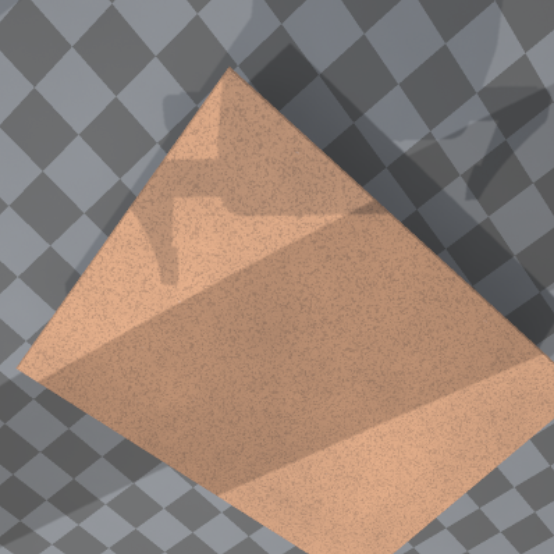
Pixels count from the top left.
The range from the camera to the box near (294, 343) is 19 centimetres.
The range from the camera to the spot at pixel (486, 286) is 22 centimetres.
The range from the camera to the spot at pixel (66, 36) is 21 centimetres.
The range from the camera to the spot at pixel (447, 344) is 18 centimetres.
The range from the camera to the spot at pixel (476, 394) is 19 centimetres.
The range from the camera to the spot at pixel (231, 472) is 21 centimetres.
